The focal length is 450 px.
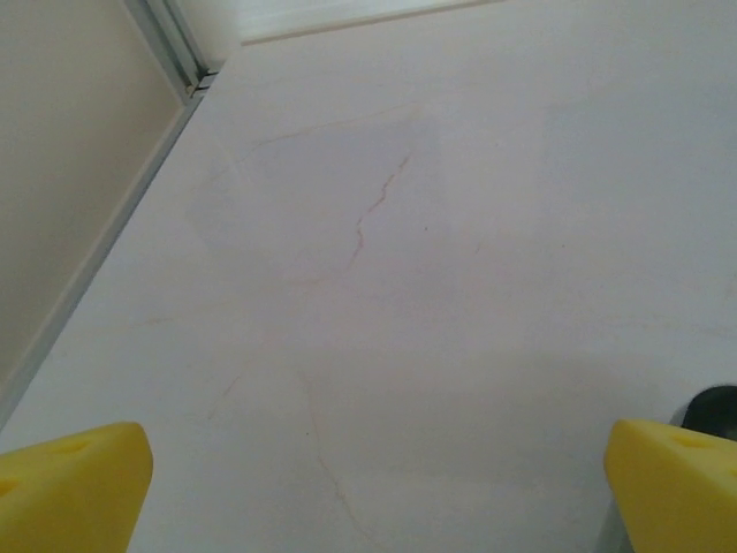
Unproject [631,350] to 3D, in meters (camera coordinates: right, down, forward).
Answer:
(0.112, 0.032, 0.191)

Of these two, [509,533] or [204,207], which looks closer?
[509,533]

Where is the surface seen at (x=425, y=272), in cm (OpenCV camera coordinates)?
(3.0, -0.2, 24.2)

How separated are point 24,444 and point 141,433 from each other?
0.194 m

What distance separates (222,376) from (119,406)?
57mm

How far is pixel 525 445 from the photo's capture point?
6.98 inches

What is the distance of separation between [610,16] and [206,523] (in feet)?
1.458

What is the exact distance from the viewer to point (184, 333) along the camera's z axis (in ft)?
0.829

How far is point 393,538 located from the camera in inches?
6.60

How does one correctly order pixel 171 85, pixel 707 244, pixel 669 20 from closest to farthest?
pixel 707 244 < pixel 669 20 < pixel 171 85

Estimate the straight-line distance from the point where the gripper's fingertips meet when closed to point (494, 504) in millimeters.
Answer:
100

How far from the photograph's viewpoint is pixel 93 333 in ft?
0.880

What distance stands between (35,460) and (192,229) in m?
0.251

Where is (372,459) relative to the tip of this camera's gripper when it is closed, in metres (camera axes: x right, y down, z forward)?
(0.000, 0.041, 0.094)

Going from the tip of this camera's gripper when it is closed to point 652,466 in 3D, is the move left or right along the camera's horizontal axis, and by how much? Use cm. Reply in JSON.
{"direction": "right", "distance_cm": 4.8}

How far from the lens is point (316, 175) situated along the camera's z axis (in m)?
0.316

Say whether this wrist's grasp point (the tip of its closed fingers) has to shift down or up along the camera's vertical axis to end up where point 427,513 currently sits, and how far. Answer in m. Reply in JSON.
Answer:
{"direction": "down", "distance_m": 0.055}

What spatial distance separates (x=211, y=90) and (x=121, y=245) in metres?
0.205

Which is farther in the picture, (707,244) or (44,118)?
(44,118)

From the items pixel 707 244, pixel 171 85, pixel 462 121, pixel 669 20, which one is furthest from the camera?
pixel 171 85

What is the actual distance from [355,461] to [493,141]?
0.712ft

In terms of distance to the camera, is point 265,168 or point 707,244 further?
point 265,168

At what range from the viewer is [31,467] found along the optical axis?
72 mm

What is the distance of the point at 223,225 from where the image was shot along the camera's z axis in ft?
1.001

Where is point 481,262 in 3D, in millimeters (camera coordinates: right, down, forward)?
(59, -7, 238)

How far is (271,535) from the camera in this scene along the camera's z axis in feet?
0.583

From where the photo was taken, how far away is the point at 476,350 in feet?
0.680
